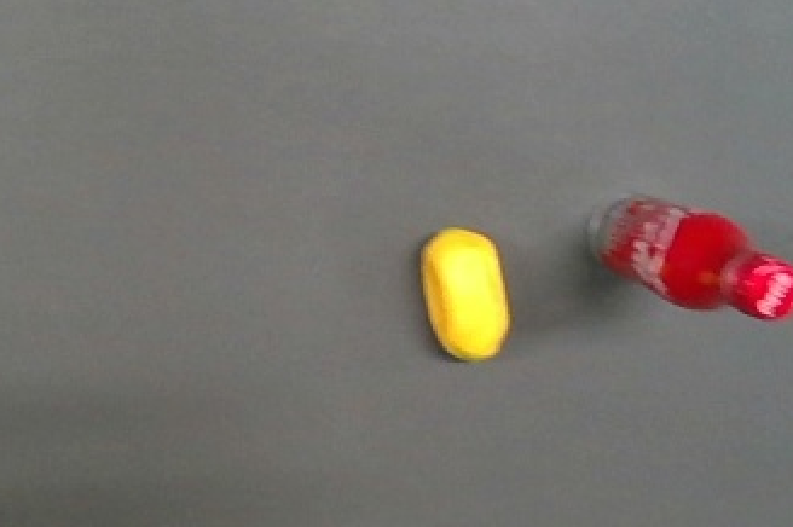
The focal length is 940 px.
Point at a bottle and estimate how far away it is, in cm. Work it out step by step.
Pixel: (697, 257)
Edge pixels: (685, 308), (707, 212)
Size in the image = √((707 - 685)² + (308 - 212)²) = 98 px
Real size ≈ 5.0 cm
Distance = focal length × real size / size in the image = 940 × 5.0 / 98 = 48.0 cm
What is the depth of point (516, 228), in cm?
58.2
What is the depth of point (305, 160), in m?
0.573
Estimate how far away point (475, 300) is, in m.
0.545
